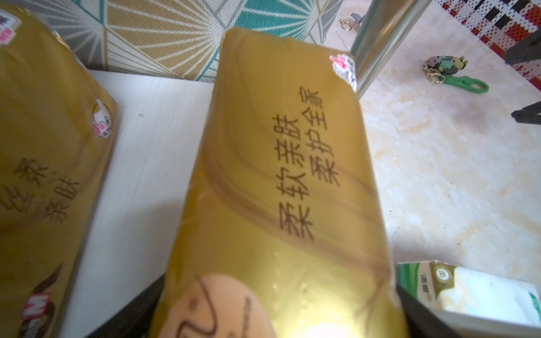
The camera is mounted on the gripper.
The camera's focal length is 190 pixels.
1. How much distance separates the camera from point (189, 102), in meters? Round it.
0.17 m
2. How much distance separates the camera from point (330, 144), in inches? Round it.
3 in
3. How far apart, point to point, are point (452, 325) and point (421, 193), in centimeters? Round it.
14 cm
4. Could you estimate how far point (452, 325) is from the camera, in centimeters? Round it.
14 cm
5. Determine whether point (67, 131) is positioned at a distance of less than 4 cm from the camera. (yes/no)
No
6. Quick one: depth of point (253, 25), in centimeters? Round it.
14 cm
